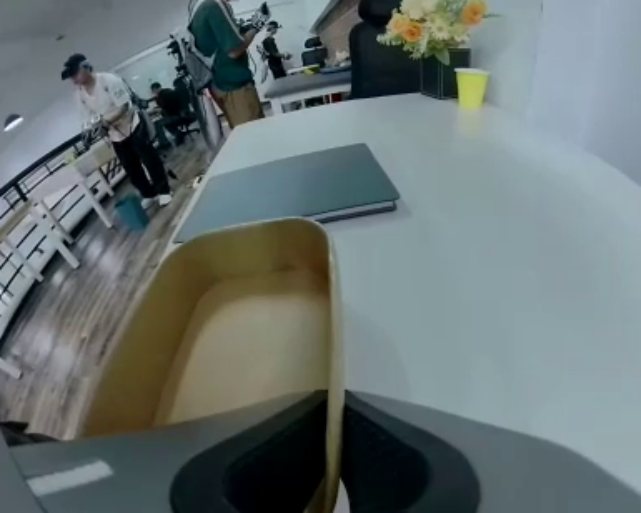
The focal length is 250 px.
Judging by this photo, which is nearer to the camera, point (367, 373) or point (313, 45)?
point (367, 373)

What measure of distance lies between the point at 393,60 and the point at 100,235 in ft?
9.79

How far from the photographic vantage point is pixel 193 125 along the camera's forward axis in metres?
4.43

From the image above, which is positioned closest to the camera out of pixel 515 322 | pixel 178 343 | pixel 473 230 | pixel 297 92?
pixel 515 322

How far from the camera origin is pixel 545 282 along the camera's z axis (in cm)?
13.6

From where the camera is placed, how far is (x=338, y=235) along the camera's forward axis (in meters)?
0.21

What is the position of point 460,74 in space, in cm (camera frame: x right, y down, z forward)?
(27.8, -37.3, 40.7)

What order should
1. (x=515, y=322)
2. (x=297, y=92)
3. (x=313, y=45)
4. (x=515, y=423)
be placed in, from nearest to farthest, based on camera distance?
(x=515, y=423) → (x=515, y=322) → (x=297, y=92) → (x=313, y=45)

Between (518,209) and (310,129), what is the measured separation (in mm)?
377

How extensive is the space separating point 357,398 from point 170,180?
11.413ft

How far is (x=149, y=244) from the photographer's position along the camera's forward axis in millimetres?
1825

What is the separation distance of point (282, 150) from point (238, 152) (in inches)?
3.74

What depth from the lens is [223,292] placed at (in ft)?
0.57

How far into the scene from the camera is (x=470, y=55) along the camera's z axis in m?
0.44

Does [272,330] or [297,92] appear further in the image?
[297,92]

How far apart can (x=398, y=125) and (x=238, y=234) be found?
0.35m

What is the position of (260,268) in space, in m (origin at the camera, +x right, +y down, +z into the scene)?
(-0.043, 0.009, 0.177)

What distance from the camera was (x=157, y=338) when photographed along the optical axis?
14.3cm

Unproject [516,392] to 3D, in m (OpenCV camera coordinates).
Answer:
(0.100, 0.069, 0.097)

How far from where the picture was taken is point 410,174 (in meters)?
0.26

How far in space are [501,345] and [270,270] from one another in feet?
0.51

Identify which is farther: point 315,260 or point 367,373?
point 315,260

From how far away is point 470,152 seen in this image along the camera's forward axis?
0.933ft
